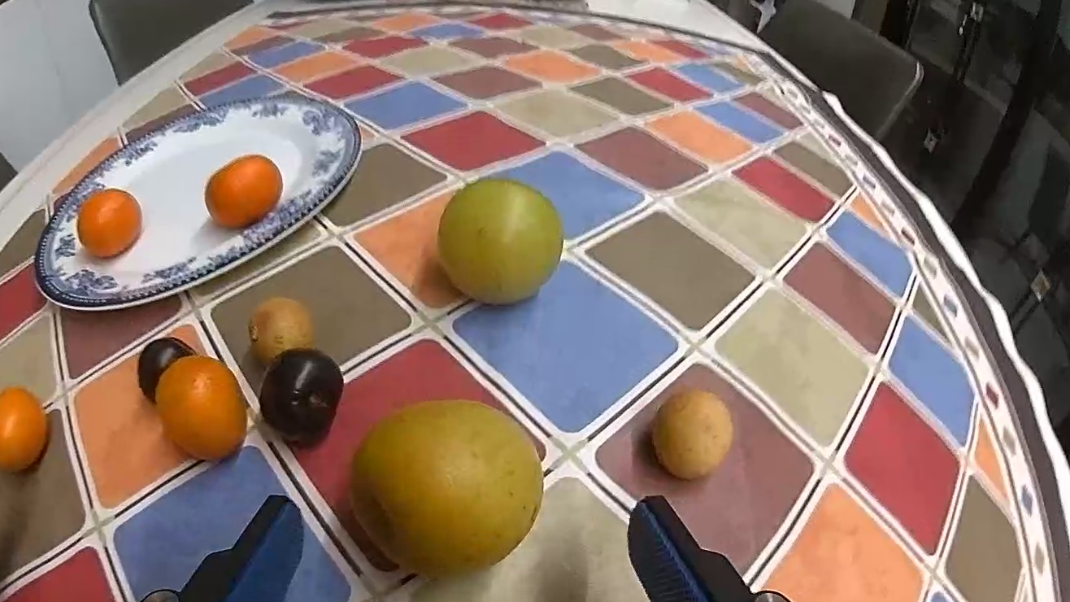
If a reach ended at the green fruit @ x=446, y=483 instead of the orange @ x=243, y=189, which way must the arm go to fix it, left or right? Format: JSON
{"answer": "left"}
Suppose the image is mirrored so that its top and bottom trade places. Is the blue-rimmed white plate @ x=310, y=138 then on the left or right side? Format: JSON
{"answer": "left"}
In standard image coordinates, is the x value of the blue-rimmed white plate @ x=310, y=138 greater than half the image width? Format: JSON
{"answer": "no"}
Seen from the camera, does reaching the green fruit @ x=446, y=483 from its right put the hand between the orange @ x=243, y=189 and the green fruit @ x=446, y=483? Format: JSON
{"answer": "no"}
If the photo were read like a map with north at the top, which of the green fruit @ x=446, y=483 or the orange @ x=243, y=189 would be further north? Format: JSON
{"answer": "the orange"}
